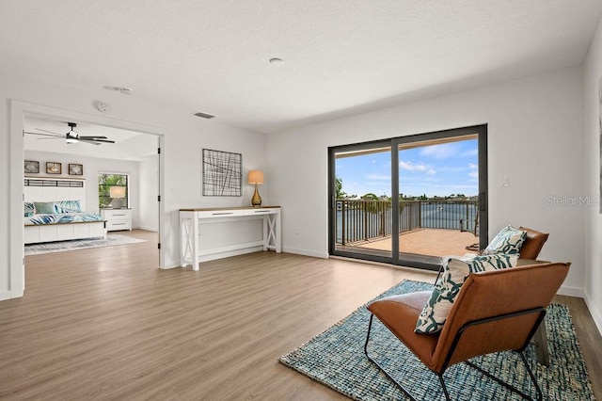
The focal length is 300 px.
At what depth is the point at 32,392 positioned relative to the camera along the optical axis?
1.64 m

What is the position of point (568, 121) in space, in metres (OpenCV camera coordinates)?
(2.87, -0.84, 3.17)

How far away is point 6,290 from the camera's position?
10.6 ft

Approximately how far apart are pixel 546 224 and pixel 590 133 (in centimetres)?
103

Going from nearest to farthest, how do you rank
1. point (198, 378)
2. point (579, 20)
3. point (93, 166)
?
point (198, 378)
point (579, 20)
point (93, 166)

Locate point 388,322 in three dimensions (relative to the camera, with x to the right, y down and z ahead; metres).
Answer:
(0.49, 0.69, 1.67)

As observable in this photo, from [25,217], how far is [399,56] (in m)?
8.90

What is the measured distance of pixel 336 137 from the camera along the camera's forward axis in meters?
5.18

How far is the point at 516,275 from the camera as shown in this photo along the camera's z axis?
1.28 meters

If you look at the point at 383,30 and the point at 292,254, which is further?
the point at 292,254

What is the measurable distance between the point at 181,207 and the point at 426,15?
4.22m

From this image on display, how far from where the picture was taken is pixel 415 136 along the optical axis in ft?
14.1

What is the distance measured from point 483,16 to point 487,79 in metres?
1.46

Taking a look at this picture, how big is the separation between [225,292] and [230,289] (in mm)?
111

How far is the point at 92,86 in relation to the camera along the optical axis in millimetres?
3658

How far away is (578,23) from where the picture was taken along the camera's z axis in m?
2.38

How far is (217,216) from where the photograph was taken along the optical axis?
479 centimetres

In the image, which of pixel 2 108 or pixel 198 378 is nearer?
pixel 198 378

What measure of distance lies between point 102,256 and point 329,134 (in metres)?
4.87

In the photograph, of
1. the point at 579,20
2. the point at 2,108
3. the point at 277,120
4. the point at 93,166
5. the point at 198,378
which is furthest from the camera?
the point at 93,166

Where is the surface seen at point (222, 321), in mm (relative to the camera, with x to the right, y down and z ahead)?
(-690, 1062, 2594)

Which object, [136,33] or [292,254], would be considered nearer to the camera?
[136,33]

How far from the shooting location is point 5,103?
3.23 meters
